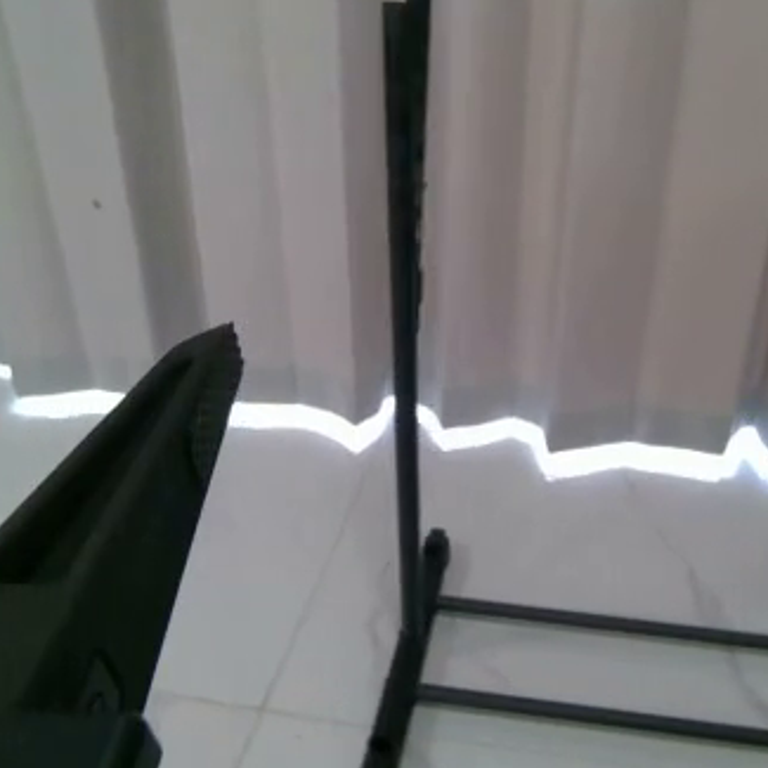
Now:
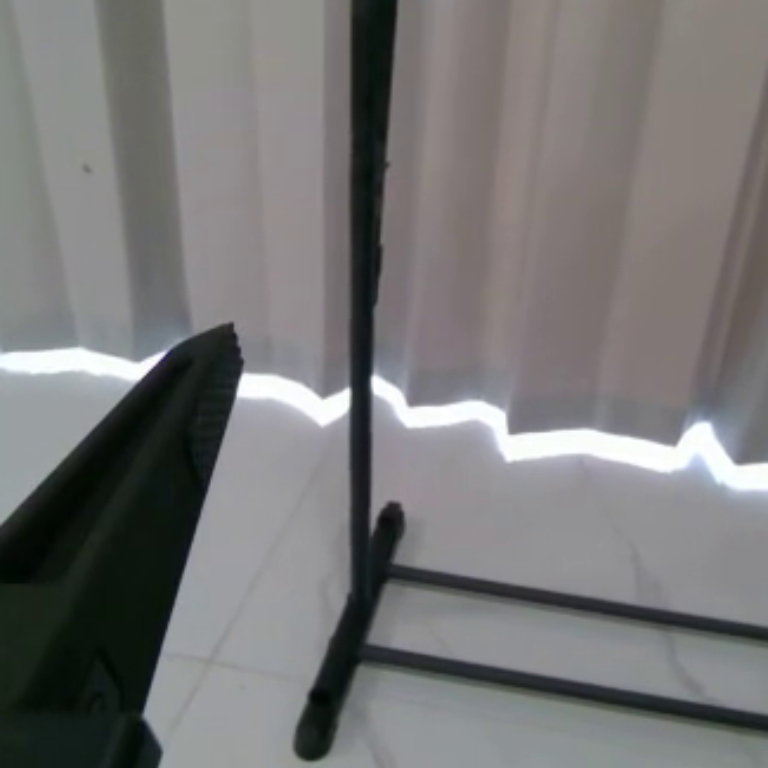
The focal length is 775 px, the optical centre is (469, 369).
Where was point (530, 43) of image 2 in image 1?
[553, 48]
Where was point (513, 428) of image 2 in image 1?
[553, 446]
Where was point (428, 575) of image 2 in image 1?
[479, 605]
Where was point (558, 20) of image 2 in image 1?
[582, 22]
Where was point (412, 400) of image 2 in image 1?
[446, 421]
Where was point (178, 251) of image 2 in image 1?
[199, 280]
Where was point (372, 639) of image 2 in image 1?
[426, 677]
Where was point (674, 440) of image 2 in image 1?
[720, 448]
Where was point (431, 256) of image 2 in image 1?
[459, 272]
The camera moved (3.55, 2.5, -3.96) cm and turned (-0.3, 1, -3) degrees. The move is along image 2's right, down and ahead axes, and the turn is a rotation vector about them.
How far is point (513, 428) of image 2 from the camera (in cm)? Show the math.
In image 1: (553, 446)
Lens distortion: small
Without the rotation = (553, 446) rotated by (0.3, -1, 3) degrees = (535, 446)
Shift in x = 535 - 513 = 22 px
Pixels from centre = 535 - 469 = 66 px
Depth = (focal length · move right - pixels from centre · move ahead) / shift = (775 · 3.55 - 66 · (-3.96)) / 22 = (2751.25 - (-261.36)) / 22 = 3012.61 / 22 = 136.9 cm
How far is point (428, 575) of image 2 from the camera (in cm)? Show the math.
In image 1: (479, 605)
Lens distortion: small
Without the rotation = (479, 605) rotated by (0.3, -1, 3) degrees = (453, 600)
Shift in x = 453 - 428 = 25 px
Pixels from centre = 453 - 469 = -16 px
Depth = (focal length · move right - pixels from centre · move ahead) / shift = (775 · 3.55 - (-16) · (-3.96)) / 25 = (2751.25 - 63.36) / 25 = 2687.89 / 25 = 107.5 cm
